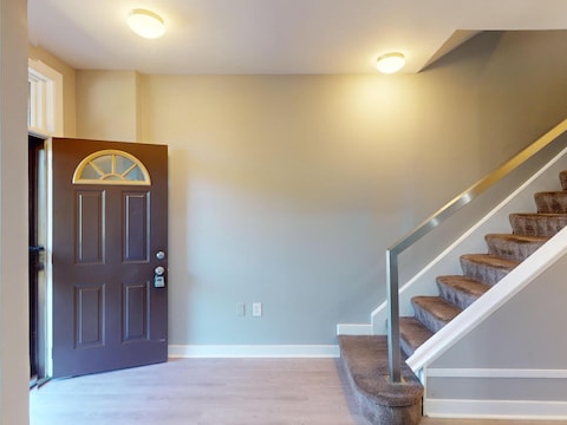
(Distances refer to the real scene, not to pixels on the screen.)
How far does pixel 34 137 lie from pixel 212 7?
1.73m

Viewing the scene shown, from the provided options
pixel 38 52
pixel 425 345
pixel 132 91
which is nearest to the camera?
pixel 425 345

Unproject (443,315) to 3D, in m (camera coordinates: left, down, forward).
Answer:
(-1.13, 0.73, 2.16)

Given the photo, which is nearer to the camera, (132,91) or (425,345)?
(425,345)

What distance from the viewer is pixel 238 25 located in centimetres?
205

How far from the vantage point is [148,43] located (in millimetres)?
2270

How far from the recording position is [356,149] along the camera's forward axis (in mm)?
2807

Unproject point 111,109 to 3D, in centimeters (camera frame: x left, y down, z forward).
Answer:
(153, -92, 272)

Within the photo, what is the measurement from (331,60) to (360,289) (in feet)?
6.58

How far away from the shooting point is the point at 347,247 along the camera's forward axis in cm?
282

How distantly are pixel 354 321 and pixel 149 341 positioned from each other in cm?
182

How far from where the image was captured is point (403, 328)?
2.41 m

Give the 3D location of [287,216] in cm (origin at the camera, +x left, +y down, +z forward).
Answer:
(-4, 4, 282)

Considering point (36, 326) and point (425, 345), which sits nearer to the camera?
point (425, 345)

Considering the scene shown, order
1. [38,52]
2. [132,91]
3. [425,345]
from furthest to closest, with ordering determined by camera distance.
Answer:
[132,91] → [38,52] → [425,345]

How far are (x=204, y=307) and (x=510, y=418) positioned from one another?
92.5 inches

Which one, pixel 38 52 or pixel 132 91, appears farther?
pixel 132 91

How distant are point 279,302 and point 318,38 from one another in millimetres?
2191

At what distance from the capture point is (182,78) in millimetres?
2811

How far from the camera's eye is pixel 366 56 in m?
2.46

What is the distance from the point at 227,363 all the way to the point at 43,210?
76.9 inches

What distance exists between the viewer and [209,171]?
282cm

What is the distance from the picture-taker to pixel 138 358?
2585mm
